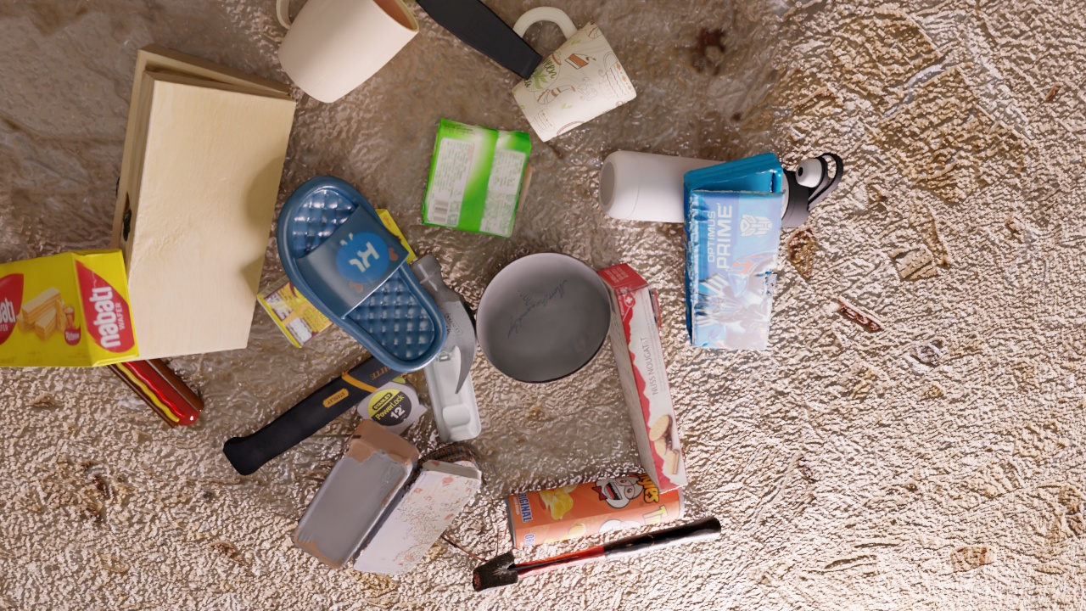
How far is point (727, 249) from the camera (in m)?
0.77
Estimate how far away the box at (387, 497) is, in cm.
86.4
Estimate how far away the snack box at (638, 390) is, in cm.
88.8
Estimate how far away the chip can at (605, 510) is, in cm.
95.5
